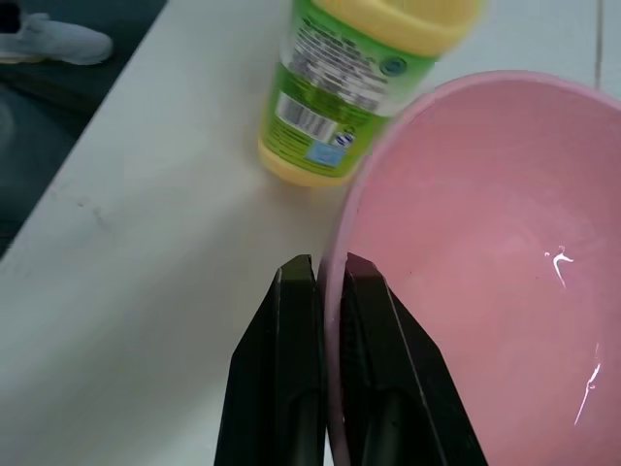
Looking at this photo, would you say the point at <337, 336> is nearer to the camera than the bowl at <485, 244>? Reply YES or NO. YES
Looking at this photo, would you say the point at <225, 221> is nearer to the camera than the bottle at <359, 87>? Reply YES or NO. NO
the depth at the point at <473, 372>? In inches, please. 5.4 in
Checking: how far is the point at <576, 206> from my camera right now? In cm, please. 13.7 cm
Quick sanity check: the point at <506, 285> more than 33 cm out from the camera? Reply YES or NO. NO
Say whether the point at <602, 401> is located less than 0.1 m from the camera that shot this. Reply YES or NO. NO
